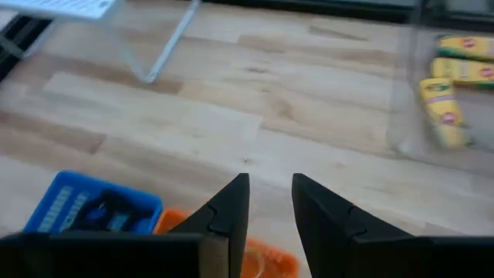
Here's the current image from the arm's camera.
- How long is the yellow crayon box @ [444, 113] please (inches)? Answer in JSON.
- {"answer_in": 3.9}
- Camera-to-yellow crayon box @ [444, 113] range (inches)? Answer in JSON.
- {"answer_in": 12.6}
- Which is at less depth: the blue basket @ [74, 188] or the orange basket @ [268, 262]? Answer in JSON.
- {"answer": "orange basket"}
